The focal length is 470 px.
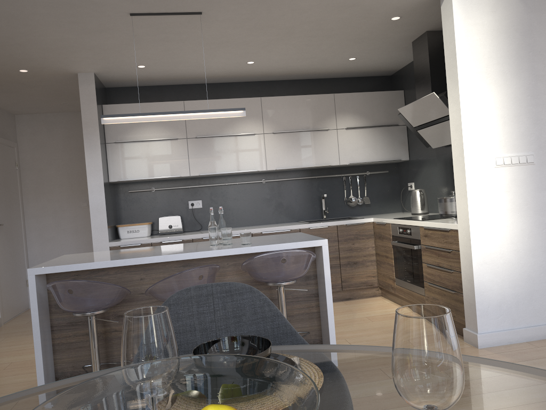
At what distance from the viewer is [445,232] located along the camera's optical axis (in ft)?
11.7

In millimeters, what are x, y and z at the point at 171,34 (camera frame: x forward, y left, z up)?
(3744, 804, 1345)

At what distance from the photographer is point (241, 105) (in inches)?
200

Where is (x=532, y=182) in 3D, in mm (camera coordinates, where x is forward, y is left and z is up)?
(3324, -1828, 159)

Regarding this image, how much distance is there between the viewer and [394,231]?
4.51 meters

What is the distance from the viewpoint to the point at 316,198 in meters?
5.54

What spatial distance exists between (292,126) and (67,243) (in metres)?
3.40

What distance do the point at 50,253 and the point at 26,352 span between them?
237 cm

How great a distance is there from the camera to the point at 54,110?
19.9 ft

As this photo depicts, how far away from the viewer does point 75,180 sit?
20.5 ft

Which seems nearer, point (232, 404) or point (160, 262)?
point (232, 404)

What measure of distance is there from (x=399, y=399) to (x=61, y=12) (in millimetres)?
3285

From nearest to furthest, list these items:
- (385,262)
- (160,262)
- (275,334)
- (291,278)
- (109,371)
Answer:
(109,371) < (275,334) < (291,278) < (160,262) < (385,262)

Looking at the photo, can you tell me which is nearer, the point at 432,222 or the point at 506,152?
the point at 506,152

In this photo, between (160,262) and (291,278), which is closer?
(291,278)

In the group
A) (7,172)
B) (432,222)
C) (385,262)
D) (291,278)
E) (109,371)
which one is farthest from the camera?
(7,172)

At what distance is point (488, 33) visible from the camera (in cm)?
327

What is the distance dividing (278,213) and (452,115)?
2.56 m

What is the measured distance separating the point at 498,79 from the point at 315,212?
2.67 m

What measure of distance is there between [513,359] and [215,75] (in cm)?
377

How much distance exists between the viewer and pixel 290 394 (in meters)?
0.50

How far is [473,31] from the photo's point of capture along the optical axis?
3252 millimetres

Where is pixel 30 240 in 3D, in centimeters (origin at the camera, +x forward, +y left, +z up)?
(616, 316, -46)
